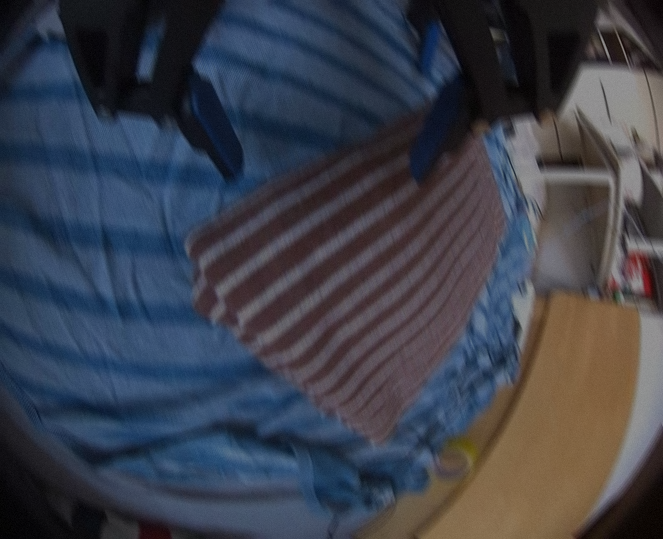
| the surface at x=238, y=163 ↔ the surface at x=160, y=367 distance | 0.125 metres |
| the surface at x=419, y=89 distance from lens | 0.239 metres |
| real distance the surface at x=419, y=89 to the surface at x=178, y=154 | 0.261 metres |
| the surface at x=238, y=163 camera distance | 0.101 metres |
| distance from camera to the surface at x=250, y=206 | 0.111 metres |
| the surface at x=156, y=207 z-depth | 0.110 metres |
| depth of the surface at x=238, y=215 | 0.108 metres |
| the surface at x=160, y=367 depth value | 0.115 metres |
